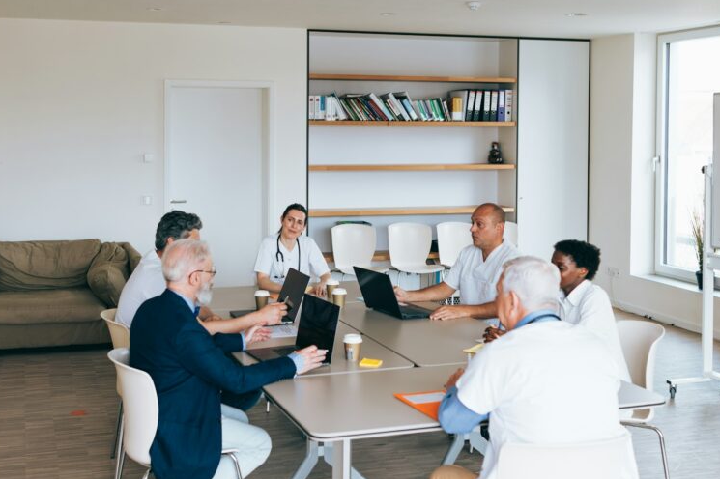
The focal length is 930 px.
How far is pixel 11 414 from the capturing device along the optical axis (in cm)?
576

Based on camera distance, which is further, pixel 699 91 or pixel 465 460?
pixel 699 91

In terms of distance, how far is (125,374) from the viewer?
11.6 ft

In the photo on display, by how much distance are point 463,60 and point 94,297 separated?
436cm

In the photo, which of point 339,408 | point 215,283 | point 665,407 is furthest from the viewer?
point 215,283

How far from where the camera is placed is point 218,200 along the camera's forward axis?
8678 millimetres

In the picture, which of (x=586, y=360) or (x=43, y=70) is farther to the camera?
(x=43, y=70)

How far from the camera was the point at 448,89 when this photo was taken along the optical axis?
937 cm

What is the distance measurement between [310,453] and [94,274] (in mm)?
4124

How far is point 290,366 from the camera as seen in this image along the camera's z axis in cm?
361

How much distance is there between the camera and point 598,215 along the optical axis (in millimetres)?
9442

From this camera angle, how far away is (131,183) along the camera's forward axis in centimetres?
837

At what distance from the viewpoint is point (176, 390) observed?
137 inches

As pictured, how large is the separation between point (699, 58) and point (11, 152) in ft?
20.2

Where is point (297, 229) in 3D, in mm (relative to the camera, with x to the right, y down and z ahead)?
(-385, -62, 5752)

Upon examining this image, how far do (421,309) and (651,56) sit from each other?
4.87 meters

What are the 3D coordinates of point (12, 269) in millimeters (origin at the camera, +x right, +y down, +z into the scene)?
(-2842, 249, 7735)

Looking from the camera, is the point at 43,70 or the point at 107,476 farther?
the point at 43,70

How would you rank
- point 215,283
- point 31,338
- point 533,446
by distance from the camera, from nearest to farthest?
point 533,446, point 31,338, point 215,283

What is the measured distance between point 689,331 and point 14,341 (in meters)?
5.61

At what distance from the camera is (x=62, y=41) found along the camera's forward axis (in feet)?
26.6

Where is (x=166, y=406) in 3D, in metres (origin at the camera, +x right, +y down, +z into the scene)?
(-0.72, 0.62, 3.49)

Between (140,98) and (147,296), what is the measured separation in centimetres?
420
